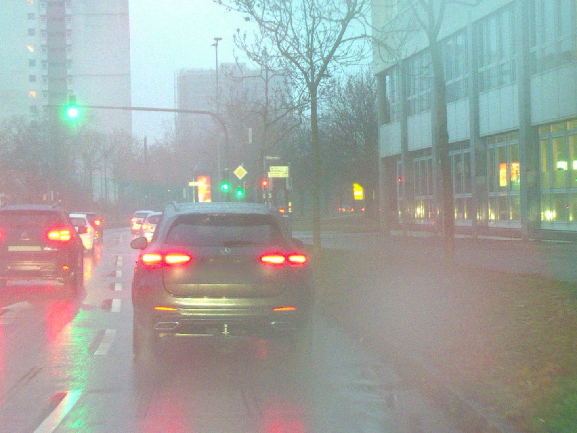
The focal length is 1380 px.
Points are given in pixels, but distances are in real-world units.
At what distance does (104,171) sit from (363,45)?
1861 centimetres

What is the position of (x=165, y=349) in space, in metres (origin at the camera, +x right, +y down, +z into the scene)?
(-1.17, 1.27, 13.24)

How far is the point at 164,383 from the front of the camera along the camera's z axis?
13.2 m

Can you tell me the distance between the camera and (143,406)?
13056 mm

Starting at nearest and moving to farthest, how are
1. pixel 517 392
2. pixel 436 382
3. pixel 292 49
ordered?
pixel 517 392 < pixel 436 382 < pixel 292 49

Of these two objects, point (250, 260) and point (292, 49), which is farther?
point (292, 49)

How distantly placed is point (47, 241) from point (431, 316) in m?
10.6

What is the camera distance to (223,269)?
13320 millimetres

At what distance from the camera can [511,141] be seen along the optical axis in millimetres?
41121

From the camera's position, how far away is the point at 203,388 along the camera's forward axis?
43.4 ft

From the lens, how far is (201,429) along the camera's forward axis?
13183 millimetres

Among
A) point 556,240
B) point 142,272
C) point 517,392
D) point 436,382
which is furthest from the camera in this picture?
point 556,240

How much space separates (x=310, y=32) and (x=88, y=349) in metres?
19.2

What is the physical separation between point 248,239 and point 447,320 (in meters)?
3.61

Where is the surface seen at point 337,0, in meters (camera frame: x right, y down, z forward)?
(1.07, -4.68, 30.13)

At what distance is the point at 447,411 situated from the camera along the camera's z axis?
10692 millimetres

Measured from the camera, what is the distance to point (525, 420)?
923 cm

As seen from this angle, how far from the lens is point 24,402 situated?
11045 millimetres

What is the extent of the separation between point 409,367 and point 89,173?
3.59m

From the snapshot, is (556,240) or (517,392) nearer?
(517,392)

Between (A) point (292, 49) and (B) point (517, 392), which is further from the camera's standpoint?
(A) point (292, 49)

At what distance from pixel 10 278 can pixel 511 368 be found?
1559 cm

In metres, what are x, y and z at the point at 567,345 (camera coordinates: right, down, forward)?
(2.48, 1.14, 12.27)
